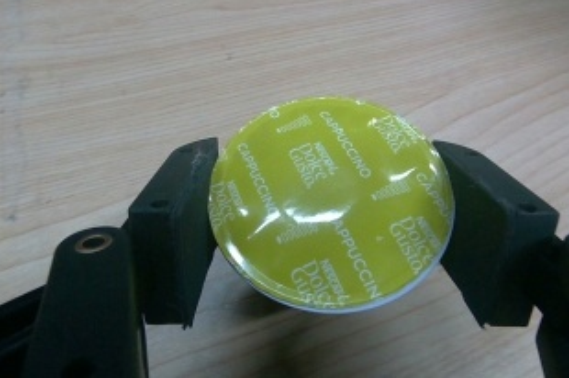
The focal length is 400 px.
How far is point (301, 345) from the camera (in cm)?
11.5
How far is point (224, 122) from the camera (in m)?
0.16
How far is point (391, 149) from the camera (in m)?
0.08
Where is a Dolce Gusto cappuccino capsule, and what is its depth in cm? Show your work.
Location: (331, 204)
Endpoints: (210, 205), (454, 205)
Span in the image = 454 - 210 = 244 px
Physical span ≈ 4.8 cm
Depth = focal length × physical span / span in the image = 400 × 4.8 / 244 = 7.9 cm
